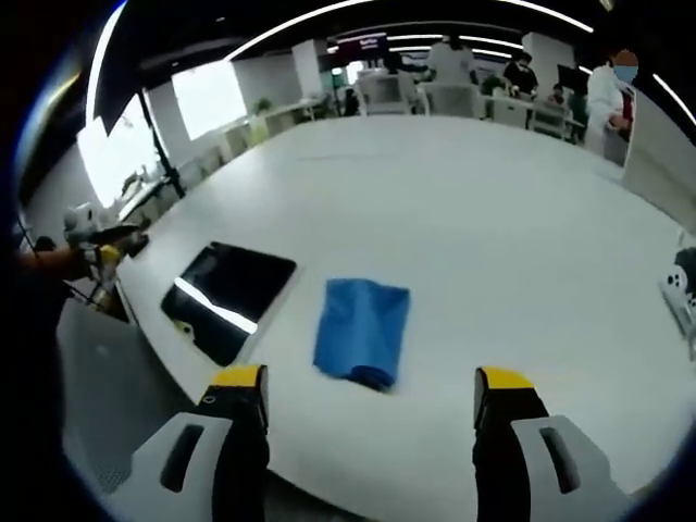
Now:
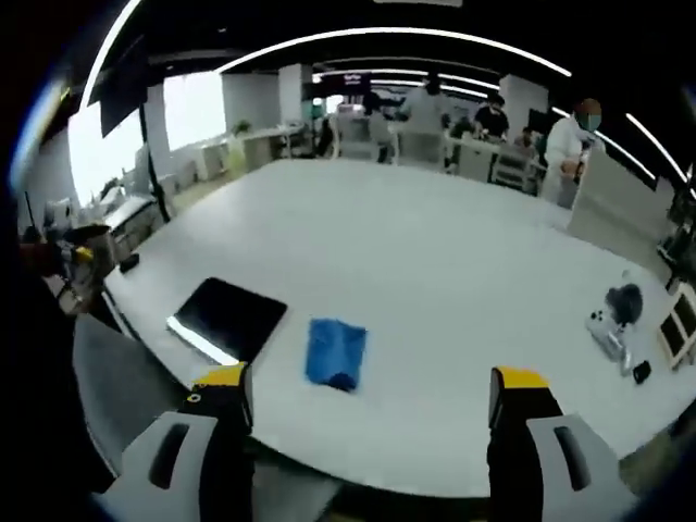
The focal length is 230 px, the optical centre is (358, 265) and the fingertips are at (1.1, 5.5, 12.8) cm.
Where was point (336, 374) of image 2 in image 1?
[360, 366]
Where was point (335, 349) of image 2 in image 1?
[359, 323]
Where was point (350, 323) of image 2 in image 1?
[383, 283]
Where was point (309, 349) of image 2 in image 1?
[321, 326]
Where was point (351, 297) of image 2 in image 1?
[386, 248]
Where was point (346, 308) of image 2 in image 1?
[377, 265]
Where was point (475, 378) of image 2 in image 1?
[548, 352]
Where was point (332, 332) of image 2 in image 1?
[355, 296]
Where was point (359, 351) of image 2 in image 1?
[399, 324]
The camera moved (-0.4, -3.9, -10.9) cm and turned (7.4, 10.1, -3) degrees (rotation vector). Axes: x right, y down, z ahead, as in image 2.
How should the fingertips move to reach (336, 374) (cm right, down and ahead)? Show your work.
Match in image 1: (360, 366)
Lens distortion: too large to triangulate
Depth ≈ 25.7 cm
Right of the camera ≈ -2.6 cm
Down from the camera ≈ 13.3 cm
Offset = (right, down, depth) - fingertips = (-2.6, 13.3, 25.7) - (1.1, 5.5, 12.8) = (-3.7, 7.8, 12.9) cm
Between the fingers? no
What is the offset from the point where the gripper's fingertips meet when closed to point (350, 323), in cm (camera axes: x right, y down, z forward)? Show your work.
Match in image 1: (383, 283)
Lens distortion: small
Corrected for the turn = (383, 283) rotated by (-7.4, -10.1, 3) degrees = (341, 314)
Parallax in x = 341 - 350 = -9 px, too small to triangulate
Depth ≈ 34.5 cm
Right of the camera ≈ -1.2 cm
Down from the camera ≈ 8.9 cm
Offset = (right, down, depth) - fingertips = (-1.2, 8.9, 34.5) - (1.1, 5.5, 12.8) = (-2.3, 3.4, 21.7) cm
Between the fingers? no
